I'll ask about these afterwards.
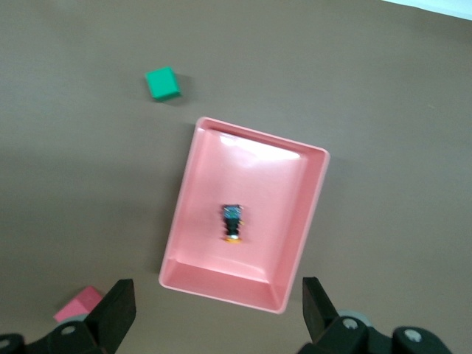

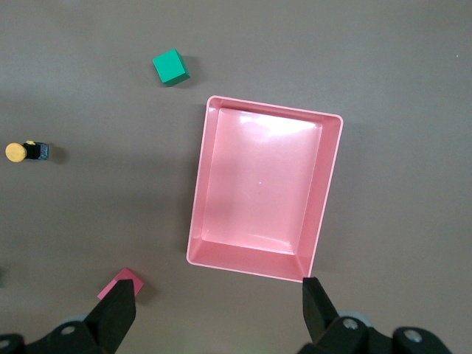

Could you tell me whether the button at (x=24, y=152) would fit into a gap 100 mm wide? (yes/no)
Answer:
yes
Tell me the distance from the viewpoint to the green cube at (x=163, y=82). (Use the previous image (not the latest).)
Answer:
537 mm.
